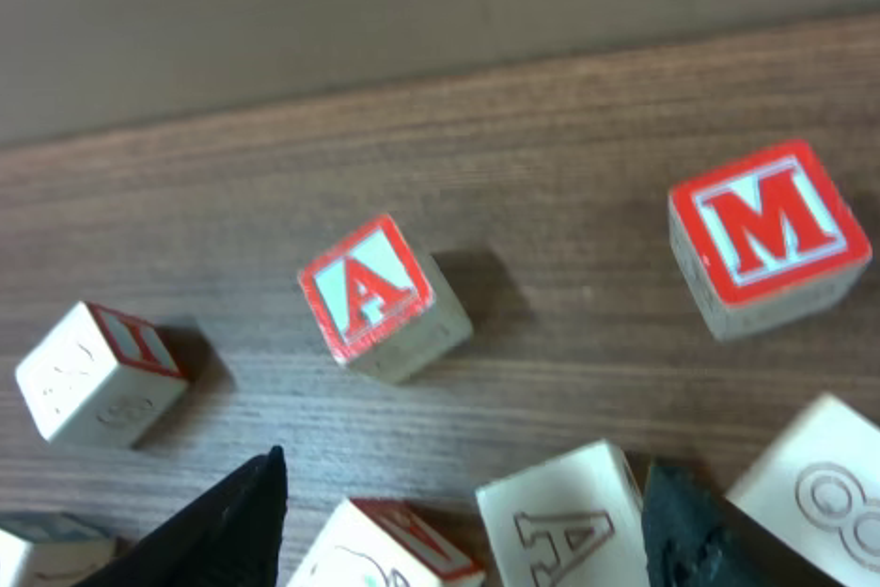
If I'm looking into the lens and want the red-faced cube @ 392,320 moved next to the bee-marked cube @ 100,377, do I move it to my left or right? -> right
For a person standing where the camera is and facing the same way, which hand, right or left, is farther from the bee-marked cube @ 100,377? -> right
